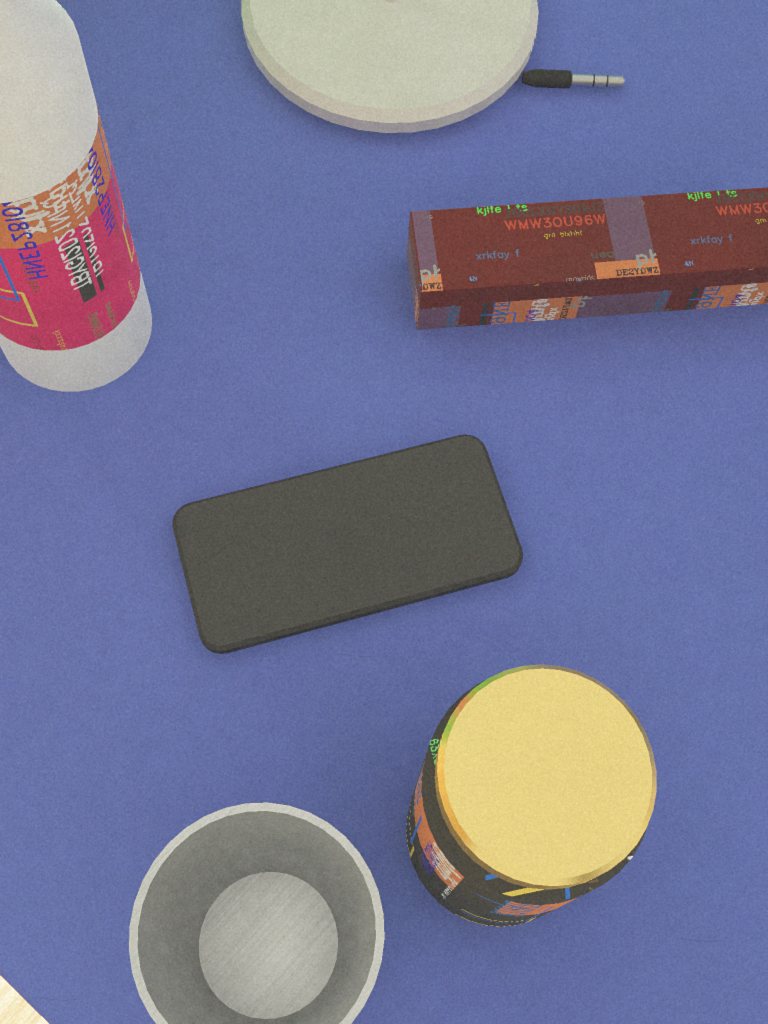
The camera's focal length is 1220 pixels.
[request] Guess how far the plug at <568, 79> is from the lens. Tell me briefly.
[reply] About 67.5 cm from the camera.
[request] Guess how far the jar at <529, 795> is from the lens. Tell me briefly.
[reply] About 39.0 cm from the camera.
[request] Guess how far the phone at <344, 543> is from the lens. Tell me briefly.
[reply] About 56.6 cm from the camera.
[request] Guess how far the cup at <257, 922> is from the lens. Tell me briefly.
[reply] About 50.5 cm from the camera.
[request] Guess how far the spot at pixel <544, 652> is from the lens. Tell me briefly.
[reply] About 55.7 cm from the camera.
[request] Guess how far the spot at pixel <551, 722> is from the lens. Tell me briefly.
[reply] About 39.9 cm from the camera.
